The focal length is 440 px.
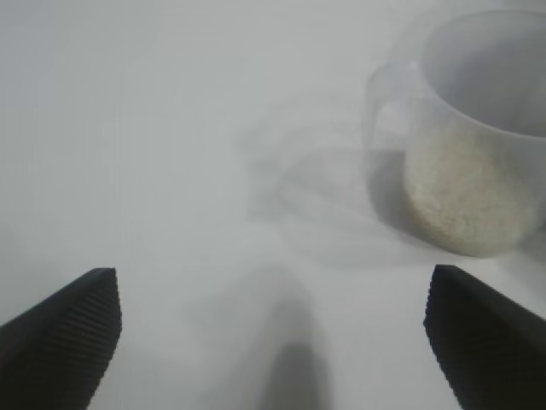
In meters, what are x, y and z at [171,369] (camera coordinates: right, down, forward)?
(-0.041, 0.068, 0.172)

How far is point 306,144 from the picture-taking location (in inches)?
9.74

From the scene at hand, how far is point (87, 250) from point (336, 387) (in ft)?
0.432

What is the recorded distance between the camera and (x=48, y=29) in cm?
35.0

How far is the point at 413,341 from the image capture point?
6.78 inches

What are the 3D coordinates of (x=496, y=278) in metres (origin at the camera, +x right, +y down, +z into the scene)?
(0.092, 0.036, 0.187)

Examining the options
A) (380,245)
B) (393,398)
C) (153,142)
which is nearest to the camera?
(393,398)

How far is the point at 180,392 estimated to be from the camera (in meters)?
0.166

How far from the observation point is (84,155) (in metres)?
0.257

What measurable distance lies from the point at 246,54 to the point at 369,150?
4.86 inches

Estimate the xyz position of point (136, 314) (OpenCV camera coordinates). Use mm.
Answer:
(-61, 52, 189)

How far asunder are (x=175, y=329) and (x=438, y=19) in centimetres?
27.0

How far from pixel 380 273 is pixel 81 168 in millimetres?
174

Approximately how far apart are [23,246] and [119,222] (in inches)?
1.84

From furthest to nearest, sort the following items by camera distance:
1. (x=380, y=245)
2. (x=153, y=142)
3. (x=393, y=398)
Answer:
(x=153, y=142)
(x=380, y=245)
(x=393, y=398)

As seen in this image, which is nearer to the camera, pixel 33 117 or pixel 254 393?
pixel 254 393

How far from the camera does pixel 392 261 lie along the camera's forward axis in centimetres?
19.6

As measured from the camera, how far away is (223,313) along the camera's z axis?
0.186m

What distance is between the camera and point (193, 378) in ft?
0.554

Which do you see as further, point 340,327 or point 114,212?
point 114,212

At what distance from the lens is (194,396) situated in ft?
0.540

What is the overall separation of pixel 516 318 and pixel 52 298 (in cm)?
10.0

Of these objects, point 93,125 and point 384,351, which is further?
point 93,125
